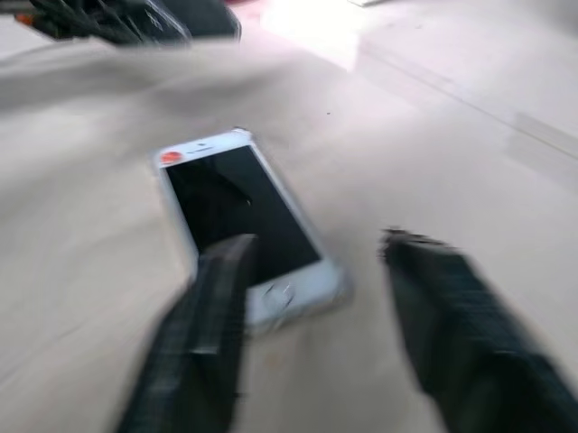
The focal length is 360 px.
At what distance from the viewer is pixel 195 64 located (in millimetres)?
278

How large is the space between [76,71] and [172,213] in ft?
0.581

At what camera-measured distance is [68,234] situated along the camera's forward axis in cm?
16.8

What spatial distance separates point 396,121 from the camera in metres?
0.233

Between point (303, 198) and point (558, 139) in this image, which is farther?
point (558, 139)

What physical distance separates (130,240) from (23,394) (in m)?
0.070

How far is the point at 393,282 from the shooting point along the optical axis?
0.091 m

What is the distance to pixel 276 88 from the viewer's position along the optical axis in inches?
10.14

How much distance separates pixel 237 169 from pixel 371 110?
0.354ft

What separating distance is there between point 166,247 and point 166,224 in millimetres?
14

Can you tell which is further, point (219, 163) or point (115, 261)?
point (219, 163)

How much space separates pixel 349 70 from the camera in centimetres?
27.7

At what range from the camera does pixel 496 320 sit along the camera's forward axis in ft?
0.204

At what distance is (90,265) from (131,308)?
32 millimetres

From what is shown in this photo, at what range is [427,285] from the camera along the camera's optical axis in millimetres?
72

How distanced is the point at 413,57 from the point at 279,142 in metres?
0.161

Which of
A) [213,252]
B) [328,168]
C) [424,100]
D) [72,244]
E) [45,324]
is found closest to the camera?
[213,252]

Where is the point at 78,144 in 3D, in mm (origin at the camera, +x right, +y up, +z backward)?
(-124, 43, -212)

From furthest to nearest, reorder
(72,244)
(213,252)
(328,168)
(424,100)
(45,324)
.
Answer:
(424,100), (328,168), (72,244), (45,324), (213,252)

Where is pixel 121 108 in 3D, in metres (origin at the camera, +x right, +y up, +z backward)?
(-0.109, 0.072, -0.237)

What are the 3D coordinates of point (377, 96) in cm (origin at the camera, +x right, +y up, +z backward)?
(6.7, 8.6, -25.3)

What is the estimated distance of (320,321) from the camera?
136mm

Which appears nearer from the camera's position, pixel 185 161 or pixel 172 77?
pixel 185 161
